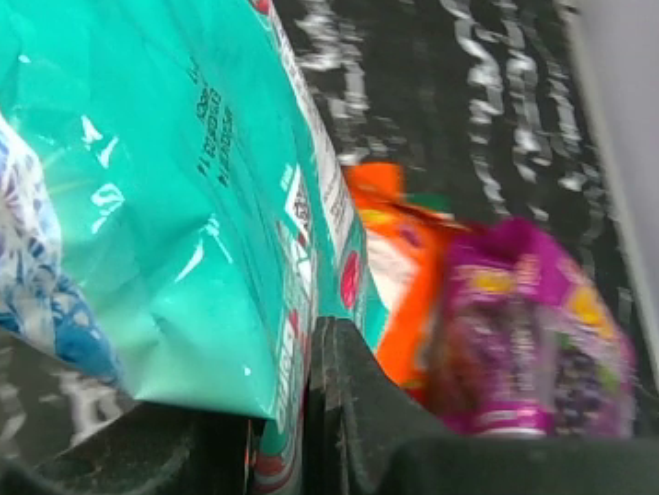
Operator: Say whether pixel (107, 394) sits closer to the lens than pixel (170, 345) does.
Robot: no
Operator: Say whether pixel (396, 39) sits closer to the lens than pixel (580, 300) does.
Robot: no
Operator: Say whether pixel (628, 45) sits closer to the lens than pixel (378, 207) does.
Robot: no
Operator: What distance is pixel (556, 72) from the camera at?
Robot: around 0.608 m
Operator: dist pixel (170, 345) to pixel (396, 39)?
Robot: around 0.507 m
